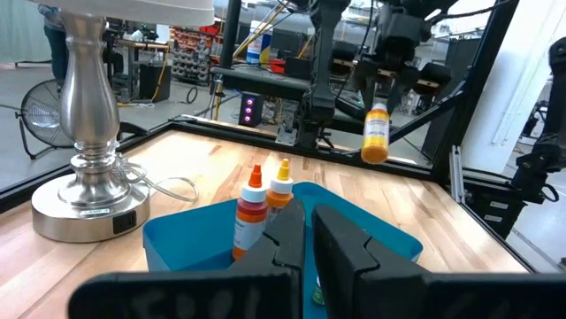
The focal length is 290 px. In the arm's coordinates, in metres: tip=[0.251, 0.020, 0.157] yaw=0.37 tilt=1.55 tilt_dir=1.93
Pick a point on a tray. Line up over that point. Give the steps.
Tray: at (187, 236)
Where the gripper would land: below the image
Offset right in the image ~ -0.094 m
Offset up in the image ~ 0.180 m
Image right, in the arm's axes = (cos(yaw), sin(yaw)) = (cos(0.37), sin(0.37)) = (0.932, 0.362)
Image up, in the arm's axes = (-sin(yaw), cos(yaw)) = (-0.362, 0.932)
Move = offset right * image right + offset up * image up = -0.094 * (0.932, 0.362) + 0.180 * (-0.362, 0.932) = (-0.153, 0.134) m
Goal = tip + move = (0.251, 0.020) + (-0.153, 0.134) = (0.098, 0.154) m
Distance to move = sqrt((-0.153)**2 + 0.134**2) = 0.203 m
Lined up before moving (within 0.02 m)? 0.203 >= 0.02, so no
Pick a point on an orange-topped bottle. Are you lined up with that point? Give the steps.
Orange-topped bottle: at (252, 206)
Where the gripper would land: below the image
Offset right in the image ~ -0.027 m
Offset up in the image ~ 0.188 m
Image right, in the arm's axes = (cos(yaw), sin(yaw)) = (cos(0.37), sin(0.37)) = (0.932, 0.362)
Image up, in the arm's axes = (-sin(yaw), cos(yaw)) = (-0.362, 0.932)
Move = offset right * image right + offset up * image up = -0.027 * (0.932, 0.362) + 0.188 * (-0.362, 0.932) = (-0.093, 0.165) m
Goal = tip + move = (0.251, 0.020) + (-0.093, 0.165) = (0.158, 0.185) m
Distance to move = sqrt((-0.093)**2 + 0.165**2) = 0.189 m
Lined up (within 0.02 m)? 0.189 >= 0.02, so no
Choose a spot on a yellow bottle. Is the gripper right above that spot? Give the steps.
Yellow bottle: at (374, 150)
Where the gripper would land: below the image
Offset right in the image ~ 0.134 m
Offset up in the image ~ 0.303 m
Image right, in the arm's axes = (cos(yaw), sin(yaw)) = (cos(0.37), sin(0.37)) = (0.932, 0.362)
Image up, in the arm's axes = (-sin(yaw), cos(yaw)) = (-0.362, 0.932)
Move = offset right * image right + offset up * image up = 0.134 * (0.932, 0.362) + 0.303 * (-0.362, 0.932) = (0.015, 0.331) m
Goal = tip + move = (0.251, 0.020) + (0.015, 0.331) = (0.266, 0.351) m
Distance to move = sqrt(0.015**2 + 0.331**2) = 0.331 m
Lined up (within 0.02 m)? 0.331 >= 0.02, so no
